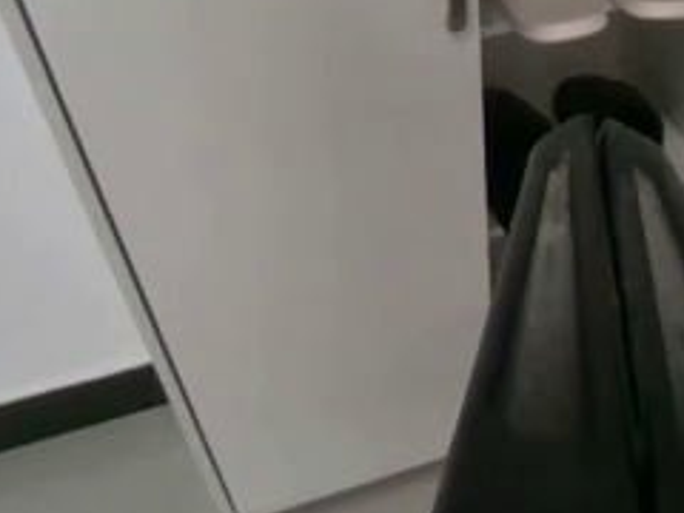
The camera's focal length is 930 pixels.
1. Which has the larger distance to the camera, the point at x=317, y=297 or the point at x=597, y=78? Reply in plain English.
The point at x=597, y=78 sits farther back.
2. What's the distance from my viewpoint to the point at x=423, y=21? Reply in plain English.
Estimated at 24.5 in.
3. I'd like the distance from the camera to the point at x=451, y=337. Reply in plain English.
Looks like 34.1 in.
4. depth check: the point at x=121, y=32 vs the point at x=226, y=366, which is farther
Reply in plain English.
Farther: the point at x=226, y=366
